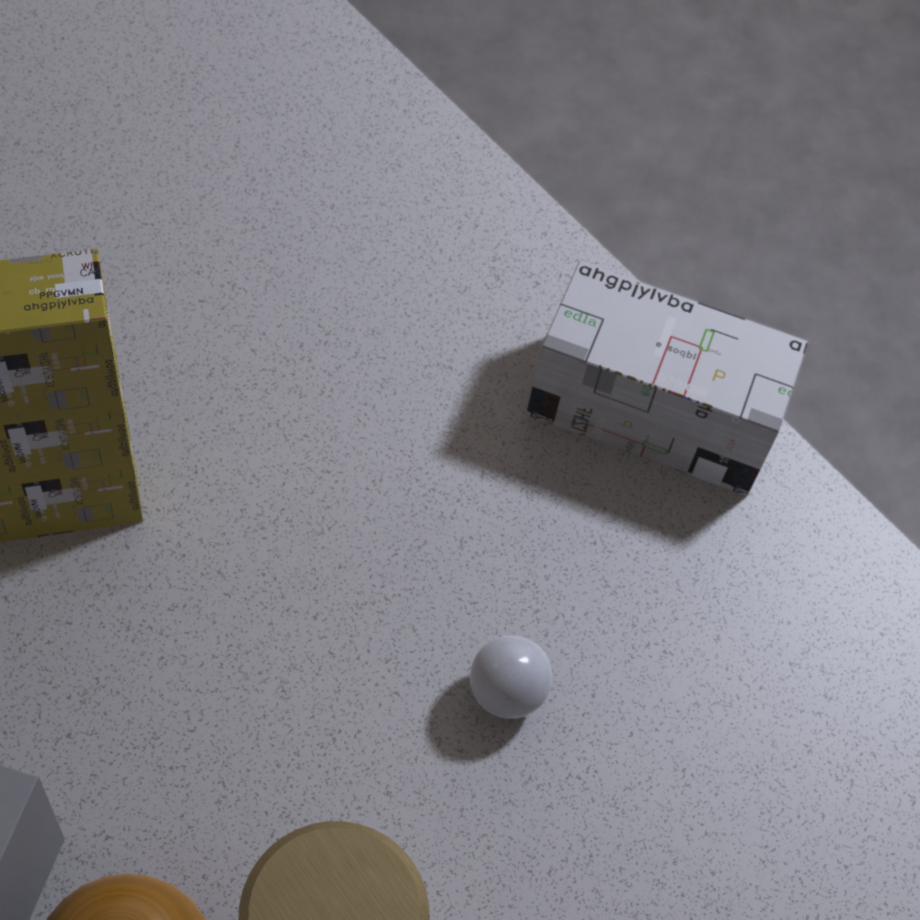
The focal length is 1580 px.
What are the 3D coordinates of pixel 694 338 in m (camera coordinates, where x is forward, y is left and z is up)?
(0.820, -0.121, 0.063)

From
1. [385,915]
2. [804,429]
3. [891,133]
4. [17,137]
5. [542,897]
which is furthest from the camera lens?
[891,133]

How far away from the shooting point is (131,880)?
2.168ft

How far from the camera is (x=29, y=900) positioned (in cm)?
69.6

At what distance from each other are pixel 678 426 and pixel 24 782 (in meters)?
0.371

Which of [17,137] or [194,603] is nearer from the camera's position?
[194,603]

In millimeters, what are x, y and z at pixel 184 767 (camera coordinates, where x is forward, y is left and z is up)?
(748, 130, -145)

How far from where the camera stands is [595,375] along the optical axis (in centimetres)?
81.3

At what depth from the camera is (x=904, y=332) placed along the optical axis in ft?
6.829

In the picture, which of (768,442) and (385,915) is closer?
(385,915)

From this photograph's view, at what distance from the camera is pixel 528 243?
928 millimetres

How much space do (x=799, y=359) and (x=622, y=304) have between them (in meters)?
0.095

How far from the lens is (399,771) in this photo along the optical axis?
75.6 cm

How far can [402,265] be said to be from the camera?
0.912 metres

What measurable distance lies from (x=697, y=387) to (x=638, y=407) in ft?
0.112

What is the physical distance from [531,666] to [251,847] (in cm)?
15.4

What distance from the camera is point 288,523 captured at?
0.820m
